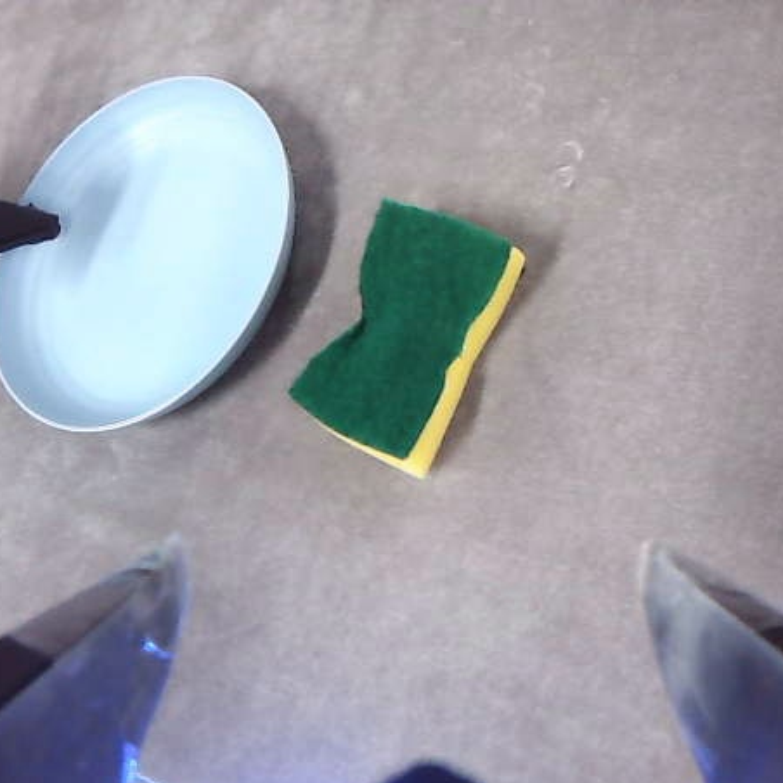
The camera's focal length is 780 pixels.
The sponge lies roughly 18 cm from the fingertips.
For the fingers to line up with the plate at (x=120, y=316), the hand should shift 16 cm left.
